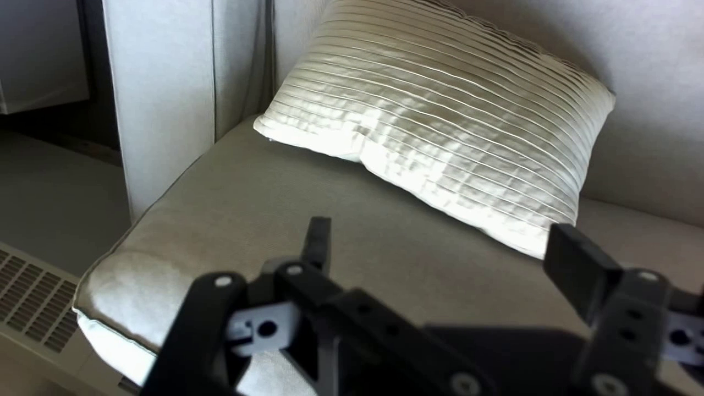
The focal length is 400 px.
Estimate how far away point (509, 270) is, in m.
0.457
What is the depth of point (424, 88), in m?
0.454
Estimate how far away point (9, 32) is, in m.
1.092
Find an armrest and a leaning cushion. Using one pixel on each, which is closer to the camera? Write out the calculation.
Armrest: pixel (159, 83), depth ≈ 67.1 cm
Leaning cushion: pixel (440, 121), depth ≈ 44.3 cm
Comparison: 44.3 < 67.1
Closer to the camera: leaning cushion
